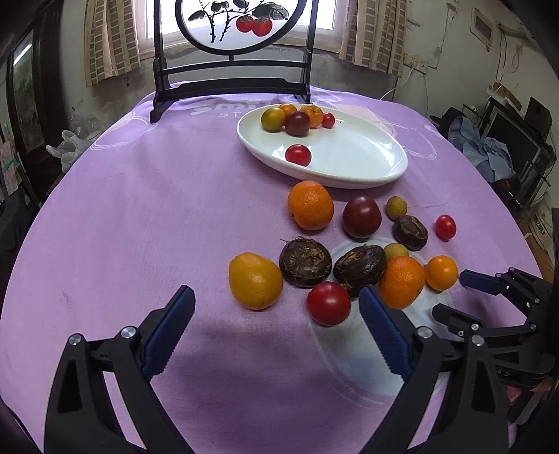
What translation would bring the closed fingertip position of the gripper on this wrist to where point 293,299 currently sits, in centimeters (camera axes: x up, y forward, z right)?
(-1.9, 3.0, 1.3)

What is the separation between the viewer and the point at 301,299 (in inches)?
6.32

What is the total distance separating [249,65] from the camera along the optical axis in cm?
36.6

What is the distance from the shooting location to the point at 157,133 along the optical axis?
1.020 ft

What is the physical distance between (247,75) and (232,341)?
3.696 ft

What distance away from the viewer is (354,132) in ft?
1.14

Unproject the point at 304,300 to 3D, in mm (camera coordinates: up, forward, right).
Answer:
(-55, 160, 22)

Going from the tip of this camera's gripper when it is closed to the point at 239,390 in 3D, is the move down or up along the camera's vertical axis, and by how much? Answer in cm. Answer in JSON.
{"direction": "down", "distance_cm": 7.2}

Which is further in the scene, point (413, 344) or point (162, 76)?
point (162, 76)

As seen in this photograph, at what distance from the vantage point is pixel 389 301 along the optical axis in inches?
5.54

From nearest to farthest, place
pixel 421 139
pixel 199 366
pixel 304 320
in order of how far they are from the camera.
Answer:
pixel 199 366 → pixel 304 320 → pixel 421 139

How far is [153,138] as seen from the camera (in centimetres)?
29.9

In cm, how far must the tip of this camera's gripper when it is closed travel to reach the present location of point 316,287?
3.3

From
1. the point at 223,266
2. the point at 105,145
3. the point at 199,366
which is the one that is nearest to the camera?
the point at 199,366

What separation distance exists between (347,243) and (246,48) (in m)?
0.43

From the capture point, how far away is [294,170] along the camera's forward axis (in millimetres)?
211

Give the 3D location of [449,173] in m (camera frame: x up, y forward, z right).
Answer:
(0.112, 0.311, 0.341)

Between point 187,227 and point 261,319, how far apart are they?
111 mm

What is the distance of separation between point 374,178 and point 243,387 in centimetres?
22.1

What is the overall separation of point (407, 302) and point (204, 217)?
19.7 cm

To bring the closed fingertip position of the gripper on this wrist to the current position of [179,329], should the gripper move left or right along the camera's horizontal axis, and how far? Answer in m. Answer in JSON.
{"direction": "left", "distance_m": 0.046}

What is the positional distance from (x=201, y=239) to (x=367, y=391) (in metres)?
0.19

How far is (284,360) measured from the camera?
128mm

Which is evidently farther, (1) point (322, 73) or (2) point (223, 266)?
(1) point (322, 73)

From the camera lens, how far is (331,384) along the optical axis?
117mm

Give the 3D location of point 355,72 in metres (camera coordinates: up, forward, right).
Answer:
(0.824, 0.848, 0.415)

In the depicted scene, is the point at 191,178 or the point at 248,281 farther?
the point at 191,178
